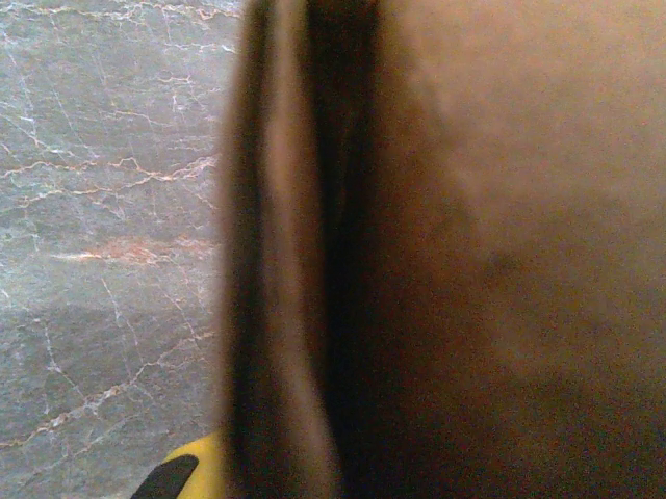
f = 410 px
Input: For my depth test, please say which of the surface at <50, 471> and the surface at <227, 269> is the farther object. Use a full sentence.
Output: In terms of distance to the camera, between the surface at <50, 471> and the surface at <227, 269> the larger belongs to the surface at <227, 269>.
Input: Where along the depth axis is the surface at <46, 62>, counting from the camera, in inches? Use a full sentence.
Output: Along the camera's viewing axis, the surface at <46, 62> is 5.8 in out.
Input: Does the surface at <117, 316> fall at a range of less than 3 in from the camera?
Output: no
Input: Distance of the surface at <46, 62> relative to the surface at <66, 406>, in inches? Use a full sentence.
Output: The straight-line distance between the surface at <66, 406> and the surface at <46, 62> is 4.8 in.
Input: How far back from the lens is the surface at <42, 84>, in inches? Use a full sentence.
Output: The surface at <42, 84> lies at roughly 5.7 in from the camera.
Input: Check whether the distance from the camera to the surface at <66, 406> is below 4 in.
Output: no
